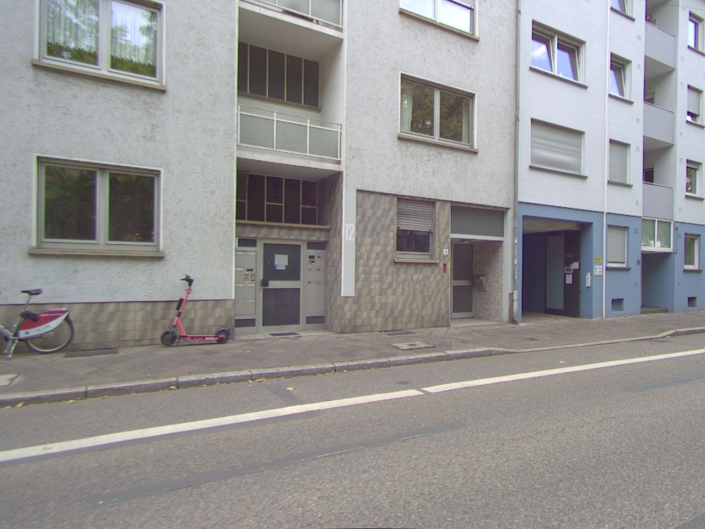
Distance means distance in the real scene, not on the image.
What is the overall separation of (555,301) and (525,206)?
422 centimetres

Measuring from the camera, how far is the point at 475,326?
1078 centimetres

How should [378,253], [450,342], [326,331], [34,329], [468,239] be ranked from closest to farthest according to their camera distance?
[34,329]
[450,342]
[326,331]
[378,253]
[468,239]

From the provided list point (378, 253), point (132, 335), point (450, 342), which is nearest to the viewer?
point (132, 335)

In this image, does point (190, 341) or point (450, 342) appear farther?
point (450, 342)

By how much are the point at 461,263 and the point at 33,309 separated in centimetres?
1045

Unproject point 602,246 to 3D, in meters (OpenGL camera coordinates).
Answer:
(8.33, 0.58, -14.00)

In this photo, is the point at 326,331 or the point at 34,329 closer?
the point at 34,329

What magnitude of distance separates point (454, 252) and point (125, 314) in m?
9.22

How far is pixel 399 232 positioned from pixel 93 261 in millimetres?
7802

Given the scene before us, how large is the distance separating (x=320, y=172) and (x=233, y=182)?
229 cm

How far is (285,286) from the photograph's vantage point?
11.4 m

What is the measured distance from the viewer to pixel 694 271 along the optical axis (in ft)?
55.0

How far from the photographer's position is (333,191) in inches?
389

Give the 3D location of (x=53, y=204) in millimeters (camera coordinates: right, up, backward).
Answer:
(-8198, 1578, -12404)

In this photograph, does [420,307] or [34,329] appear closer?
[34,329]

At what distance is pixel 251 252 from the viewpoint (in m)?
9.56

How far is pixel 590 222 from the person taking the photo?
13751 millimetres

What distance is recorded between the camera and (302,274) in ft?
33.1

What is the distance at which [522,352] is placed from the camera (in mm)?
8338

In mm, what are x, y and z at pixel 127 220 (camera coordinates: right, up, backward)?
(-6611, 1237, -13182)

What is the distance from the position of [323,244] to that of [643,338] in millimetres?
8113

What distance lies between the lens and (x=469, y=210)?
1157 cm
